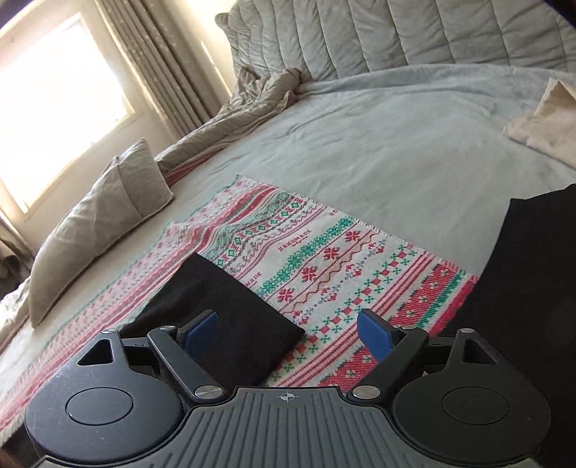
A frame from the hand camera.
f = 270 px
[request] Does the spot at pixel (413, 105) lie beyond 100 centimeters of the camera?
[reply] No
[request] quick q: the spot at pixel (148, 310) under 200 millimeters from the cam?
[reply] No
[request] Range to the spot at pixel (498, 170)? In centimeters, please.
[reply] 21 centimeters or so.
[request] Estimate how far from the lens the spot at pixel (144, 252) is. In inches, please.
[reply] Roughly 17 inches.
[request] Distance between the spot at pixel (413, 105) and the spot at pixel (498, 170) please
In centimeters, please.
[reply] They're about 28 centimeters apart.
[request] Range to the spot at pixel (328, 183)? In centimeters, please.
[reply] Its depth is about 33 centimeters.
